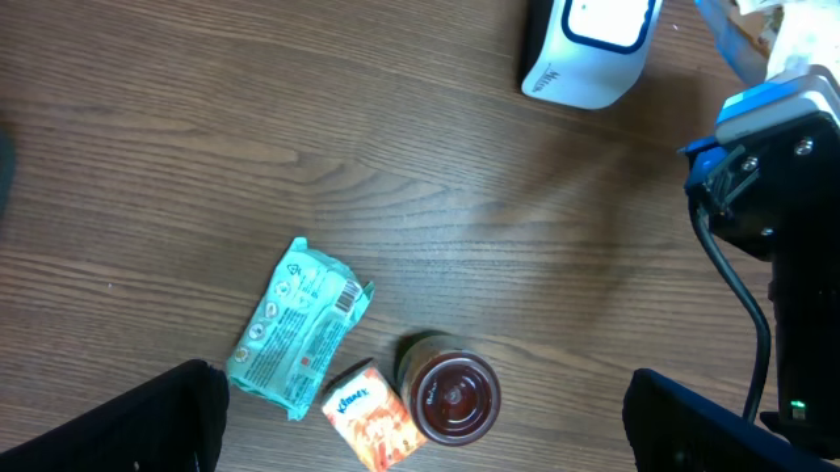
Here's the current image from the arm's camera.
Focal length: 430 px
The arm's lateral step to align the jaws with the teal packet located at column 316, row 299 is 8.2 centimetres left.
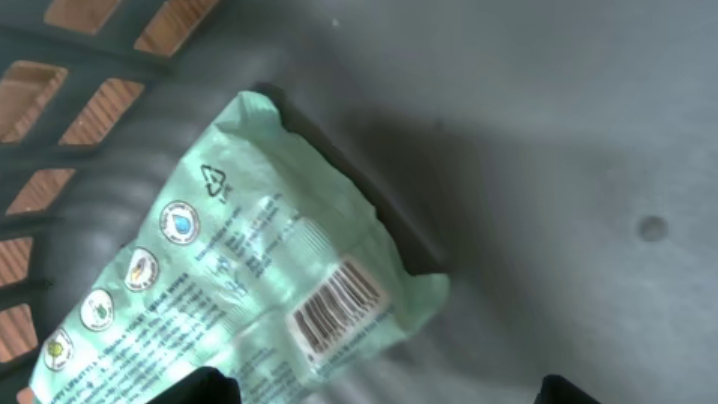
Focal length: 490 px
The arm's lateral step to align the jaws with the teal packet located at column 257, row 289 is 3.4 centimetres left.
